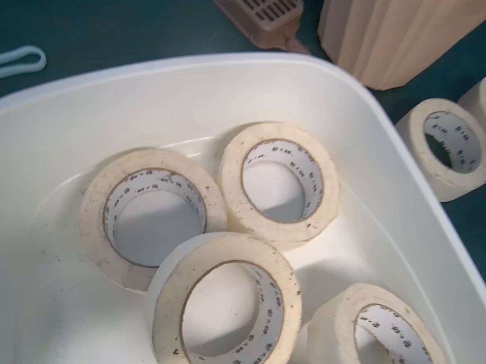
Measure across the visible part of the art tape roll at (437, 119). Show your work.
True size ~ 10.9 cm
Opposite edges: (423, 101), (474, 188)
Size in pixels = sqrt((474 - 423)**2 + (188 - 101)**2) = 101 px
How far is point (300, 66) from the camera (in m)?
0.230
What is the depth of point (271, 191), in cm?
28.2
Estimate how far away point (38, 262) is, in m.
0.219
